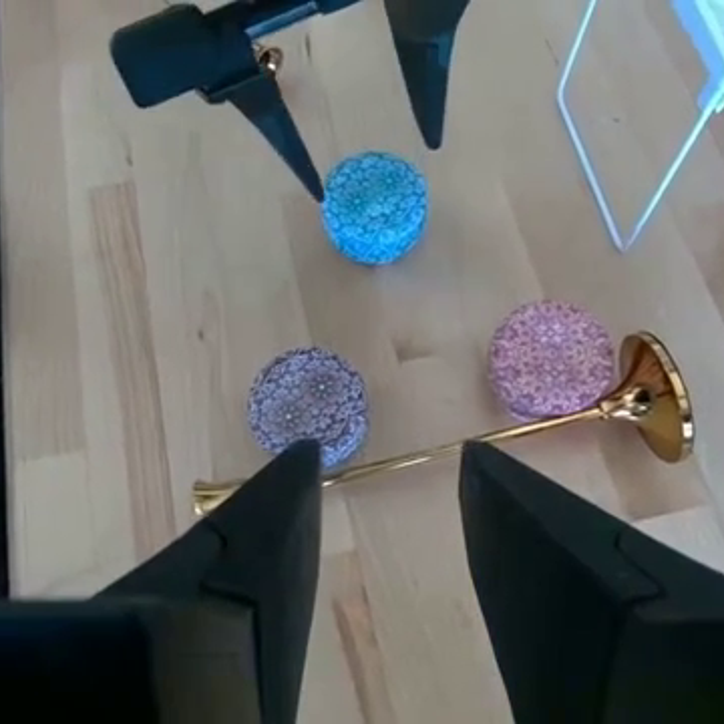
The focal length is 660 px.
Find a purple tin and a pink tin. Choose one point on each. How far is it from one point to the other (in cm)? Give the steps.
Purple tin: at (308, 399), depth ≈ 33.8 cm
Pink tin: at (554, 360), depth ≈ 33.4 cm
Offset across the image ≈ 12.7 cm
Depth offset = 33.8 - 33.4 = 0.4 cm
Distance = √(offset across the image² + depth offset²) = √(12.7² + 0.4²) = 12.7 cm
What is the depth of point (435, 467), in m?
0.358
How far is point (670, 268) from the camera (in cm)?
38.9
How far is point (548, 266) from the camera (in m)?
0.396
